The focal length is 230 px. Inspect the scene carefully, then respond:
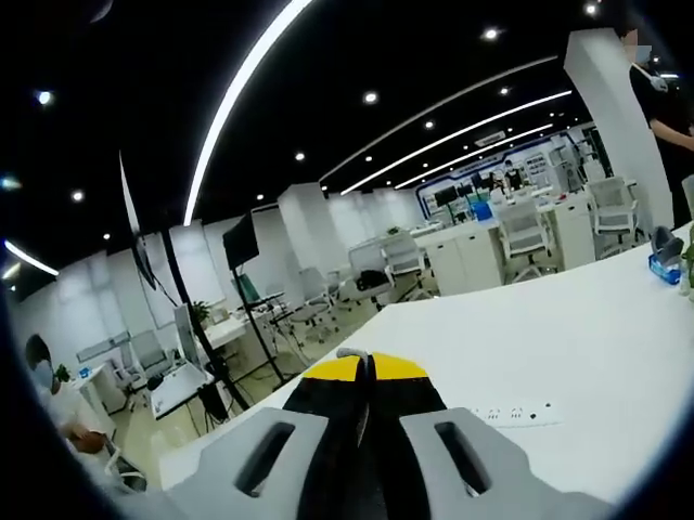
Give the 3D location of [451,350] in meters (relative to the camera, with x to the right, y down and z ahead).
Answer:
(0.246, 0.262, 0.535)

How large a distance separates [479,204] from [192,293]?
525.7cm

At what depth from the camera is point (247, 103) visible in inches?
80.21

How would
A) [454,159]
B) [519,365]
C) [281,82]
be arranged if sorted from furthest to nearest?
[454,159] > [281,82] > [519,365]

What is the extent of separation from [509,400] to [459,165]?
5799 millimetres

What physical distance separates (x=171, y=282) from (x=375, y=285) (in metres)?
3.861

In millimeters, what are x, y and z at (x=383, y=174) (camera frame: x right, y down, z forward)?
(599, -1885, 5382)

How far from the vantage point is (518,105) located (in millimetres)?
3083

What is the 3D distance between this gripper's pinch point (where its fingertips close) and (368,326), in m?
0.845

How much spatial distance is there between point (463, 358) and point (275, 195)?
16.682 ft

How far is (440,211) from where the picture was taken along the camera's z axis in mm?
5208

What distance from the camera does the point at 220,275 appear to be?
414.6 centimetres

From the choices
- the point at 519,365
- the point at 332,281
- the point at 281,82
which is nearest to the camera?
the point at 519,365

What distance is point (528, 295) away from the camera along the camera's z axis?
1.940 feet

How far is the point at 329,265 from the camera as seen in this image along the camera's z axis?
4.349 m

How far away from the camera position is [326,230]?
15.033ft

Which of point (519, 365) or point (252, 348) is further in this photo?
point (252, 348)

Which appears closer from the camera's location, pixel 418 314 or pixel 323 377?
pixel 323 377

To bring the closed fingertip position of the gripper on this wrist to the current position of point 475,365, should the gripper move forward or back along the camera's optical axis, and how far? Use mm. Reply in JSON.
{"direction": "forward", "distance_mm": 302}

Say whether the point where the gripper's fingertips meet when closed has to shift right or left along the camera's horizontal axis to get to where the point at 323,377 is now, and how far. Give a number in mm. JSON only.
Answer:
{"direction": "left", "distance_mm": 25}

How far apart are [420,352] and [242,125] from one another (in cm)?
311.2

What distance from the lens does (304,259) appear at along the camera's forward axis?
4445 mm

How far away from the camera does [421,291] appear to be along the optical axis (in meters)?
3.169

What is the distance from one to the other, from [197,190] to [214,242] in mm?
1886

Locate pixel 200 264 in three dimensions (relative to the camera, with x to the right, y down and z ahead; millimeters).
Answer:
(-3246, 265, 3884)

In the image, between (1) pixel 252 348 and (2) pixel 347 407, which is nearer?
(2) pixel 347 407

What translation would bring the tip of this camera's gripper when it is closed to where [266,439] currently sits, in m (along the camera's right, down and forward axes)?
(-0.037, -0.003, -0.083)
